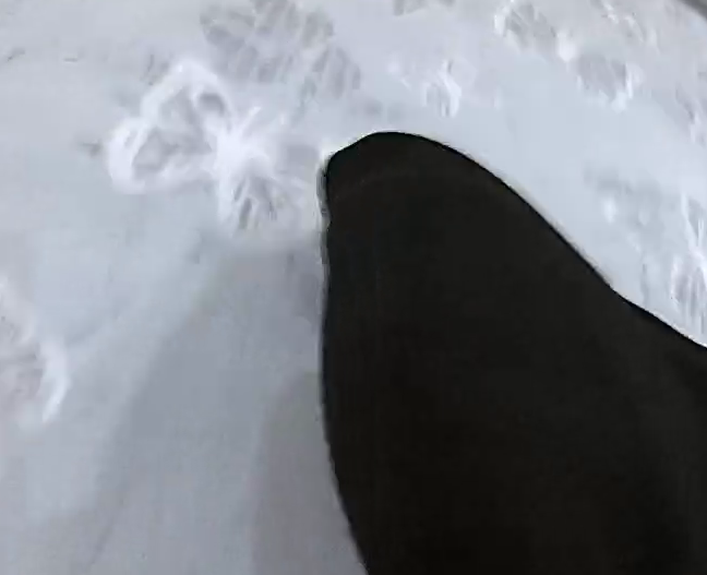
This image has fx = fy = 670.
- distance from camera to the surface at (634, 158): 42.1 cm
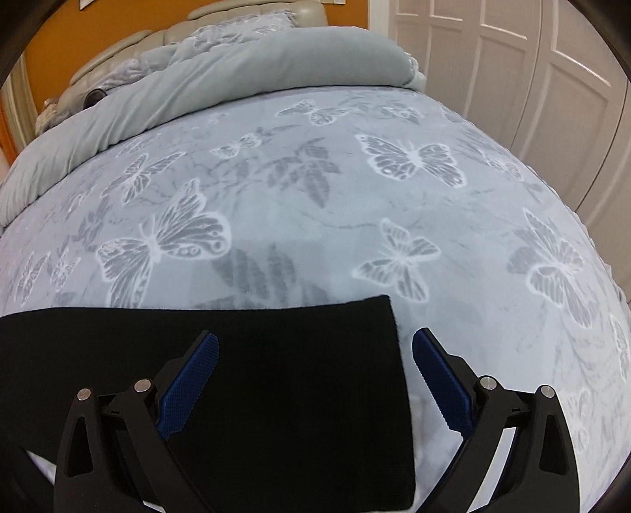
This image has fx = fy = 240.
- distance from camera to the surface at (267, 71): 38.5 cm
